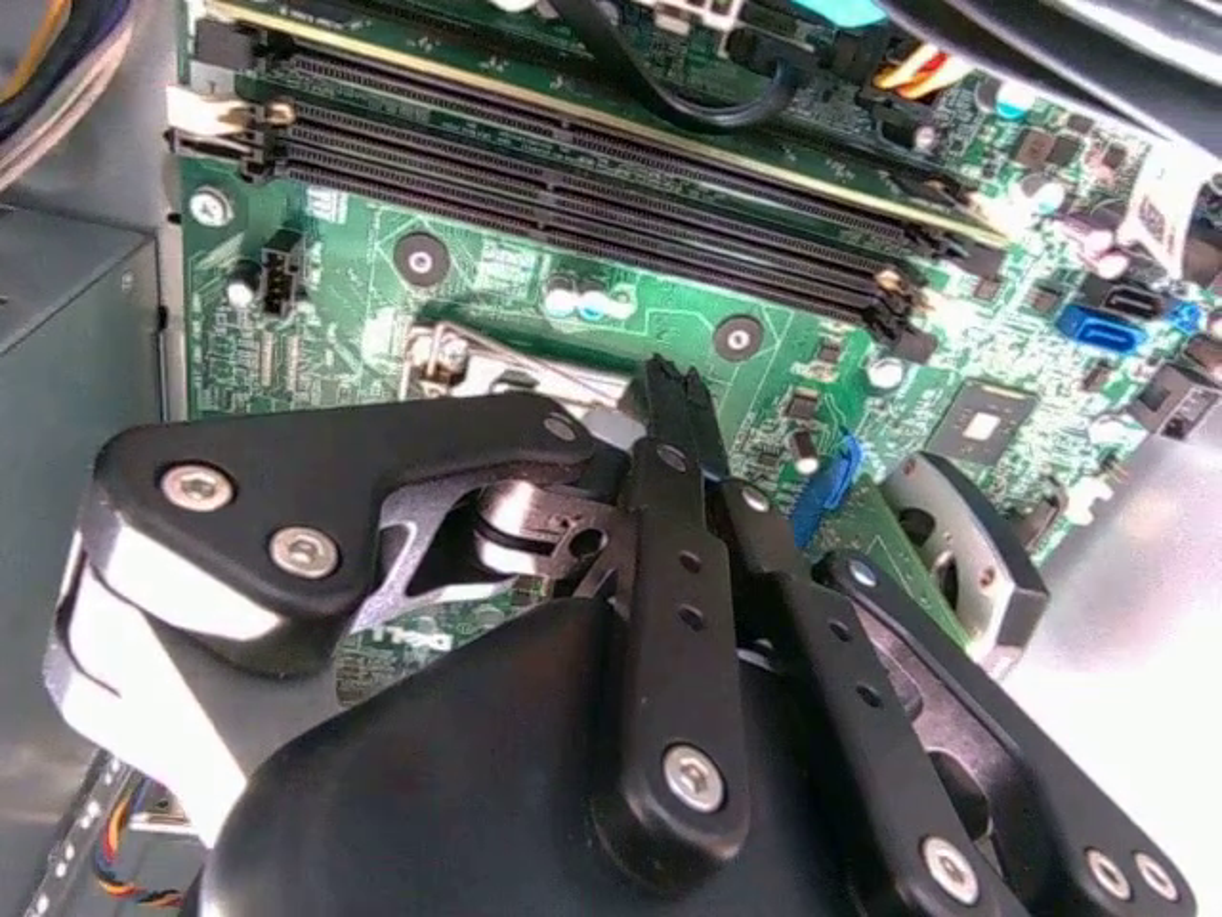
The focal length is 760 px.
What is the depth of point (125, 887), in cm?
16.7
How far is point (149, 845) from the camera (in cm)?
21.1
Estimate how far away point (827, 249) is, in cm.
16.5
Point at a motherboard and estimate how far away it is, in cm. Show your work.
Position in the image: (434, 209)
Edge pixels: (170, 113), (1201, 418)
Size in the image = √((1201 - 170)² + (418 - 113)²) = 1075 px
Real size ≈ 24.1 cm
Distance = focal length · real size / size in the image = 760 · 24.1 / 1075 = 17.0 cm
